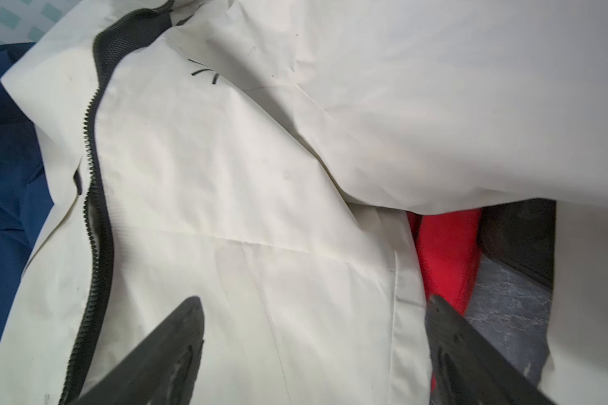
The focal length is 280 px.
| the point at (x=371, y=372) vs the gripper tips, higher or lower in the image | lower |
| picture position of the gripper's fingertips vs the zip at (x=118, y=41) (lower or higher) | lower |
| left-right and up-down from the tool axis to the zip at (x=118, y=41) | 0.193 metres left, then 0.067 metres up |
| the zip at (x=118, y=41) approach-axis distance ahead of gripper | 0.222 metres |
